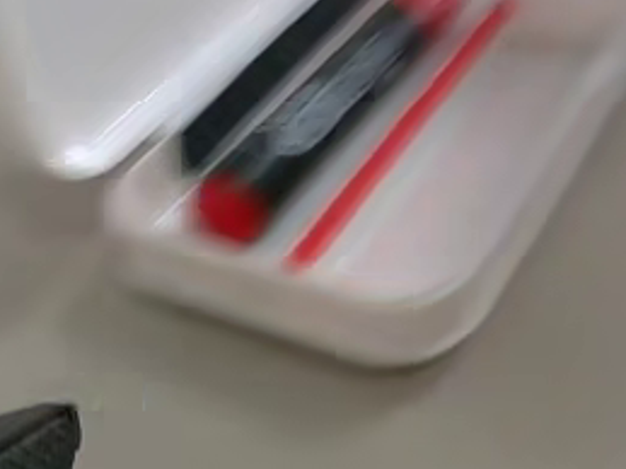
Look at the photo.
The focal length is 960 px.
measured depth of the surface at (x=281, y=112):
11 inches
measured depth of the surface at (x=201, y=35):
11 inches
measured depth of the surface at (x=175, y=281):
9 inches
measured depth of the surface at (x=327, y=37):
12 inches
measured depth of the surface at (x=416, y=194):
10 inches
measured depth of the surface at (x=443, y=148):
11 inches
